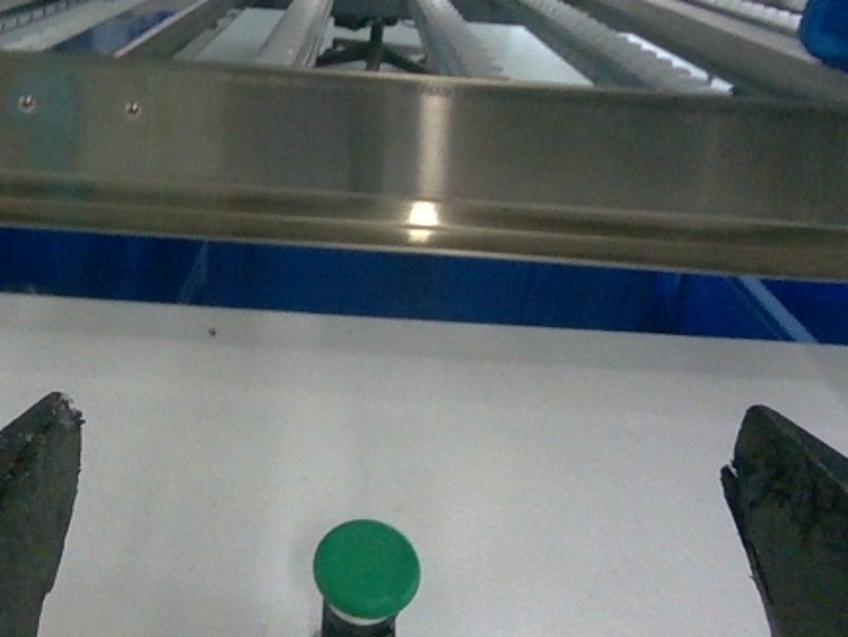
<question>In the real world, how wide is the green button seen at 367,571?</question>
<answer>~1.5 inches.</answer>
